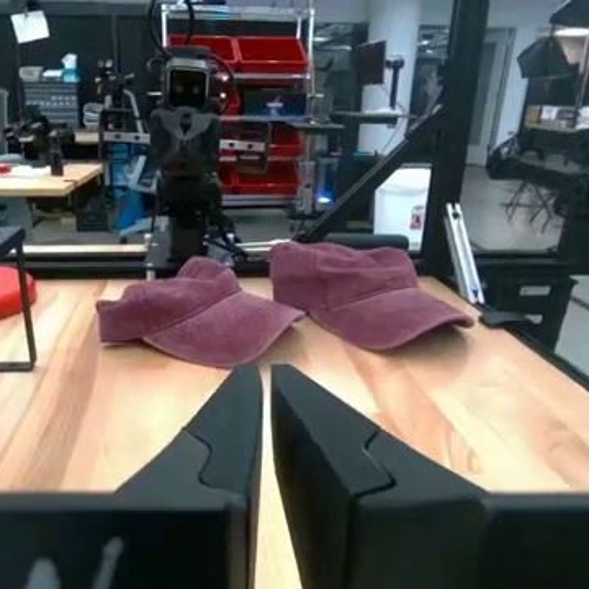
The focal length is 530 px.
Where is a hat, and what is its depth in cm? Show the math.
Position in the image: (210, 324)
Edge pixels: (125, 292), (285, 330)
Span in the image = √((285 − 125)² + (330 − 292)²) = 164 px
True span ≈ 17.2 cm
Depth = focal length × true span ÷ span in the image = 530 × 17.2 ÷ 164 = 55.6 cm
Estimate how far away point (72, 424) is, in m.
0.423
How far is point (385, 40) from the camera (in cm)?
400.5
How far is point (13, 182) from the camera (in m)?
2.077
